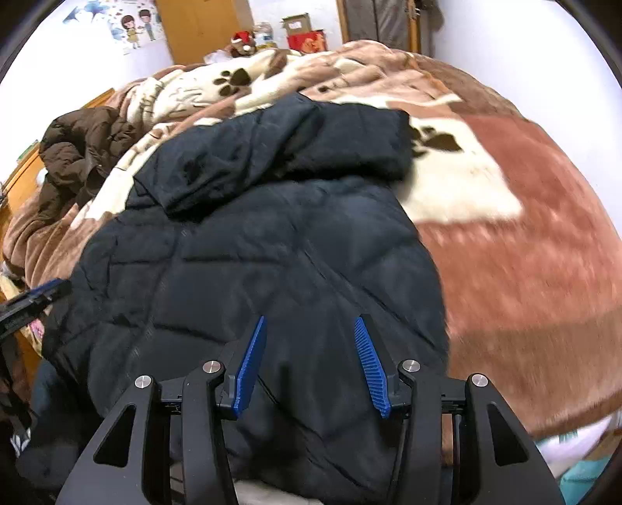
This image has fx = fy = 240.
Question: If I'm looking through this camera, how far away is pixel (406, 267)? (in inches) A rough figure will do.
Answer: 6

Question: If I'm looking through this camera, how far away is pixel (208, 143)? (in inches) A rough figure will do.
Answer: 11

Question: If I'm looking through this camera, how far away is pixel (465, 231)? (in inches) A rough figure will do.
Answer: 9

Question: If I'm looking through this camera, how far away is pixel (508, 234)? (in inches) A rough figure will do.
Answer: 8

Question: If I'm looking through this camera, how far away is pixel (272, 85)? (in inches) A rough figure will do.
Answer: 23

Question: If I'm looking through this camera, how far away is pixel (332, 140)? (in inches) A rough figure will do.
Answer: 11

